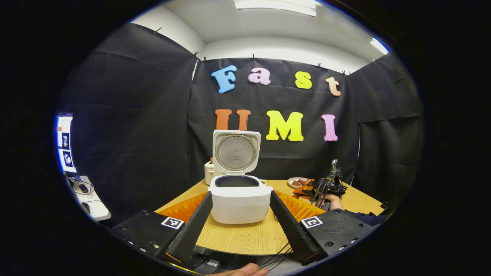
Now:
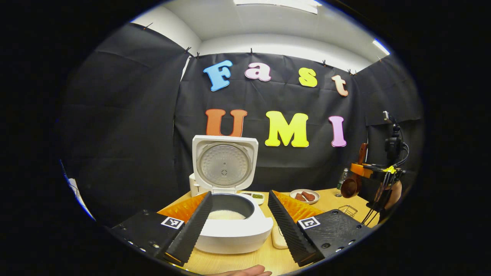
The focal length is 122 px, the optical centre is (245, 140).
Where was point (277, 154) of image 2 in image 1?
[276, 147]
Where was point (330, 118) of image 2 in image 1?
[322, 116]
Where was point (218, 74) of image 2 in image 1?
[224, 78]
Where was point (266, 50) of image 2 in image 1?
[267, 55]
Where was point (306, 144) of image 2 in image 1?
[301, 138]
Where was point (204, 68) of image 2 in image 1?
[212, 72]
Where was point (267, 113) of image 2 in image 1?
[268, 112]
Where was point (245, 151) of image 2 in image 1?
[251, 142]
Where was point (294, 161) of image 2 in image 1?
[291, 153]
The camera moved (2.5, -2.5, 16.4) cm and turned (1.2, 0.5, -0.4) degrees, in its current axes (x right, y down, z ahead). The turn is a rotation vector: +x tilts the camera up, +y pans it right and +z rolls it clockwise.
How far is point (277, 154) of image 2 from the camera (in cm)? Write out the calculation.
In image 1: (276, 147)
Lens distortion: small
With the camera's turn undone = (276, 147) rotated by (-1.2, -0.5, 0.4) degrees = (275, 150)
Parallax in y = 150 - 154 = -4 px, too small to triangulate
Depth by eye ≈ 87.5 cm
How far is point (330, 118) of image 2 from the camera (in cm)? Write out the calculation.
In image 1: (322, 116)
Lens distortion: too large to triangulate
Depth by eye ≈ 83.7 cm
